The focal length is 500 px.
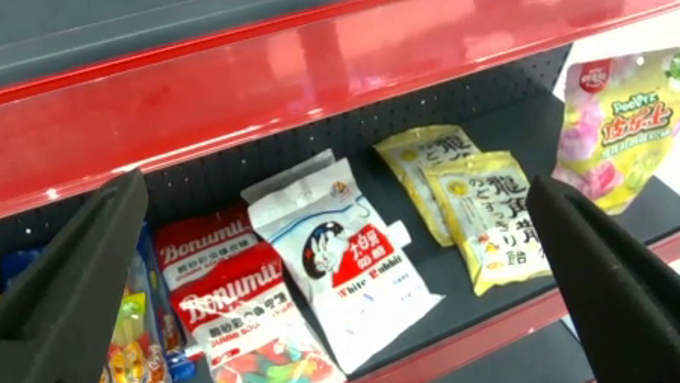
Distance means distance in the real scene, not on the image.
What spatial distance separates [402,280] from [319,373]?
0.441 feet

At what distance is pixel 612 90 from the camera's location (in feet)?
1.833

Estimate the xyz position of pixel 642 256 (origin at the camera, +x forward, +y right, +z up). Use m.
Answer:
(0.102, 0.060, -0.013)

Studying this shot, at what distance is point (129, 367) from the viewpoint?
46.3 centimetres

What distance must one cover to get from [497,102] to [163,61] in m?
0.676

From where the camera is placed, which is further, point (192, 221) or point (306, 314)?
point (192, 221)

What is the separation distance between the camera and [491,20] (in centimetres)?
21.4

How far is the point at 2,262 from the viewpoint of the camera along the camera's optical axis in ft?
1.730

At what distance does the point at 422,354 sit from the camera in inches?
21.02

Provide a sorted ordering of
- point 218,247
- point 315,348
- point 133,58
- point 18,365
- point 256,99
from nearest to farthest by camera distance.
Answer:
point 18,365, point 133,58, point 256,99, point 315,348, point 218,247

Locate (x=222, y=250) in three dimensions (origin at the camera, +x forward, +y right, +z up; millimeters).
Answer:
(568, -137, -70)

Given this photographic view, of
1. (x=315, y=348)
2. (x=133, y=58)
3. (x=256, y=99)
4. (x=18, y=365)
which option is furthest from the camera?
(x=315, y=348)

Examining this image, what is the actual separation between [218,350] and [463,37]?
0.390m

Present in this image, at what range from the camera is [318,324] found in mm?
527

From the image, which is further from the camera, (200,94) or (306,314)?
(306,314)

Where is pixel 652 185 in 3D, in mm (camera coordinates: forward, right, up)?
(696, 416, 7)

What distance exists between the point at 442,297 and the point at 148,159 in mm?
445

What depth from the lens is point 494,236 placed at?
593mm

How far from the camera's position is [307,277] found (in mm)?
529

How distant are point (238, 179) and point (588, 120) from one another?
41.1 cm

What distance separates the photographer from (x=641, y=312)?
91mm

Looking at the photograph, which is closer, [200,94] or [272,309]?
[200,94]

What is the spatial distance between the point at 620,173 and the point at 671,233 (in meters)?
0.109
